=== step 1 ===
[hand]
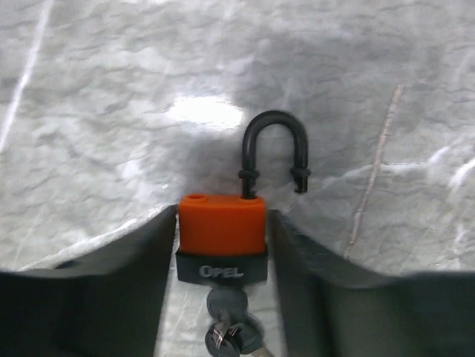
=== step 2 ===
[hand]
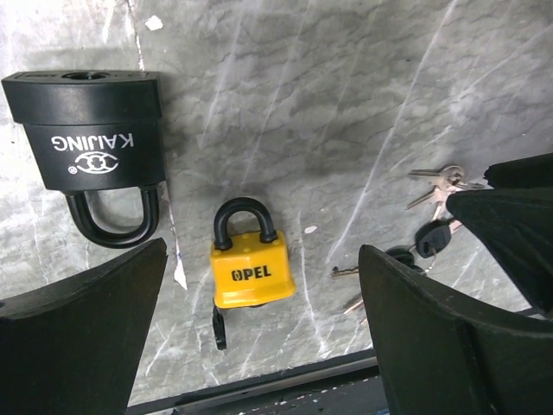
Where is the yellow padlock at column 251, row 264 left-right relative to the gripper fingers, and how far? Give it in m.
left by 0.008 metres
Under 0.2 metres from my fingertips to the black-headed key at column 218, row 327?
yes
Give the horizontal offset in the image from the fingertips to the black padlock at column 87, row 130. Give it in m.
left by 0.071 metres
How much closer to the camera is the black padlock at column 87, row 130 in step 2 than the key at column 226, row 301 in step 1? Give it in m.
0.023 metres
